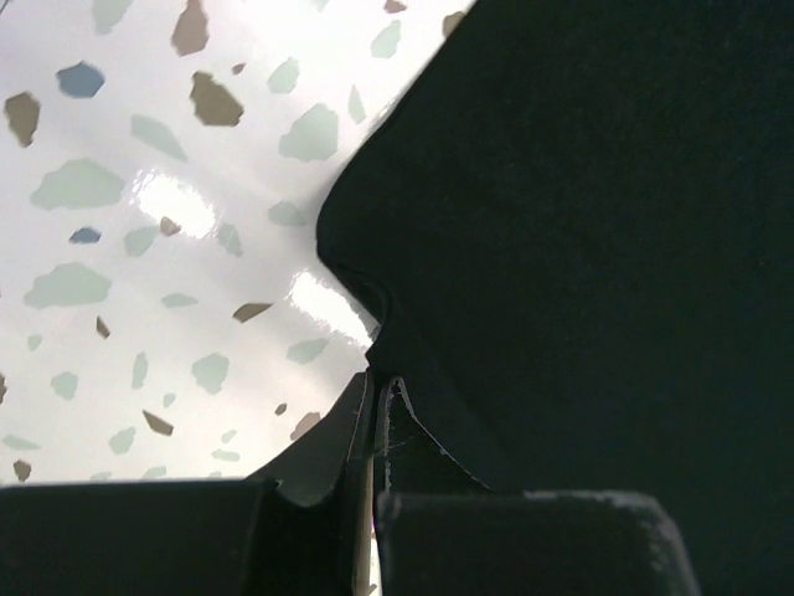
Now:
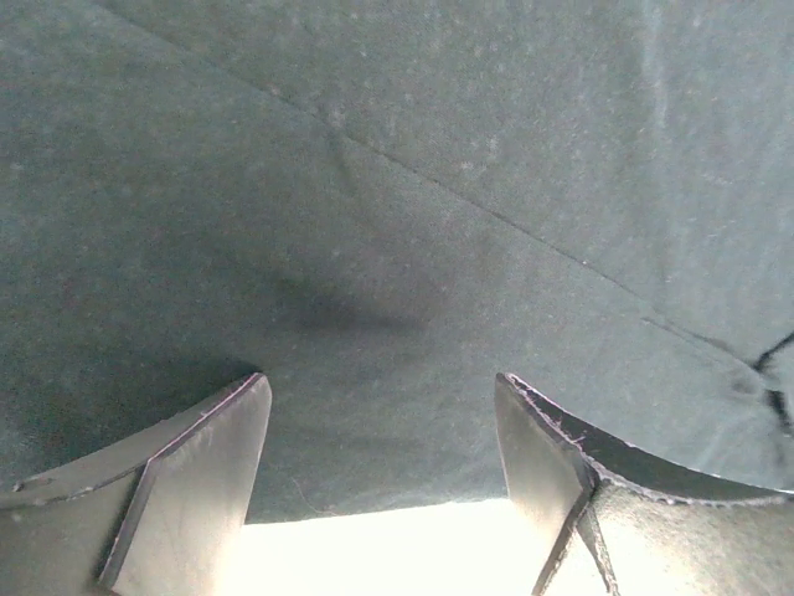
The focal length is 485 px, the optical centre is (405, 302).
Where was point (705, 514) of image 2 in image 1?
on the gripper
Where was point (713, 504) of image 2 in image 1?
on the gripper
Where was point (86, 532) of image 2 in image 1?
on the gripper
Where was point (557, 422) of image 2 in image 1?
on the gripper
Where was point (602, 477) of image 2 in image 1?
on the gripper
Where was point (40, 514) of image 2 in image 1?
on the gripper
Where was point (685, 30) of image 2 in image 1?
out of view
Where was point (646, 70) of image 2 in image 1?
out of view
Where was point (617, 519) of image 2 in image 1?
on the gripper
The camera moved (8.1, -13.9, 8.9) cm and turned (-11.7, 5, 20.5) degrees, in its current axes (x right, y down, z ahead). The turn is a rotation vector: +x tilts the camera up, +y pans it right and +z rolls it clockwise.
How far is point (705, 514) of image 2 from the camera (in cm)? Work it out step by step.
In image 1: it moves with the camera, so can't triangulate
Depth by eye ≈ 4.7 cm
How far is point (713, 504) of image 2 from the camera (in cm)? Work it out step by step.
In image 1: it moves with the camera, so can't triangulate
Depth by eye ≈ 4.5 cm
